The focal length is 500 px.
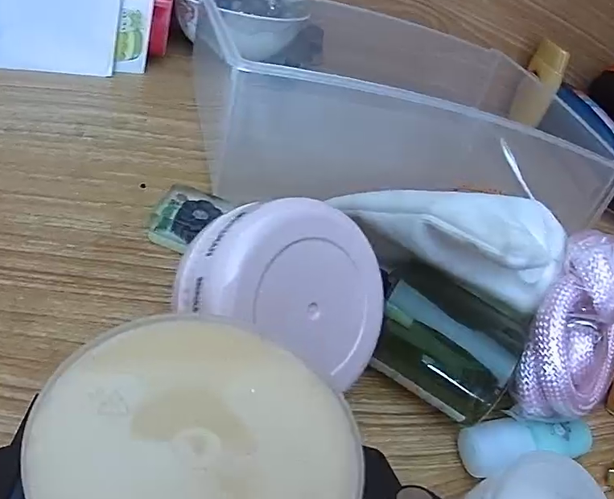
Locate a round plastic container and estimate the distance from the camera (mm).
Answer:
(192, 475), 65 mm

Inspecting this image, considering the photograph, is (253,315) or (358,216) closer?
(253,315)

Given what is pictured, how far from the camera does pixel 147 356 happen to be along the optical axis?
0.077 metres

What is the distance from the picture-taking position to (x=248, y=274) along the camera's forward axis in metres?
0.119

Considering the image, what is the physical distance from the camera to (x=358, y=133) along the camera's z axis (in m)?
0.207

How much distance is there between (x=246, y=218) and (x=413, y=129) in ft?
0.381

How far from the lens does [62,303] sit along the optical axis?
0.156m

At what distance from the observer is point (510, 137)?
22.5 cm

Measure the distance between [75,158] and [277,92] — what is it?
0.107 meters

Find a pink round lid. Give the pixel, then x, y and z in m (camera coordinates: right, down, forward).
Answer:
(287, 290), at (-0.005, 0.010, 0.126)

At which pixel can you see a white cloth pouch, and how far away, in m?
[456, 237], 0.154 m

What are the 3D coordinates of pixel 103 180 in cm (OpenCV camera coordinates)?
(-9.3, -3.3, 21.3)

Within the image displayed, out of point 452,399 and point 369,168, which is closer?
point 452,399

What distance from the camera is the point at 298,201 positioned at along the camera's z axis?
13.3 centimetres

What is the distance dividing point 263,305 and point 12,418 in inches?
3.20

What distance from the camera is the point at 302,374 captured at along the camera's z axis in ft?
0.274

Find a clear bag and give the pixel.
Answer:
(585, 298)

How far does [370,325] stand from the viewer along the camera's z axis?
0.144 metres

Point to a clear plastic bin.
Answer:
[384,121]

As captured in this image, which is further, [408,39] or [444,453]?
[408,39]

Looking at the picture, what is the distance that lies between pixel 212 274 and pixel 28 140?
0.167m

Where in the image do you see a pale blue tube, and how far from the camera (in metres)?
(525, 443), 0.160 metres

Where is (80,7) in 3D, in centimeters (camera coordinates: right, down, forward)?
(-13.2, -15.6, 26.1)
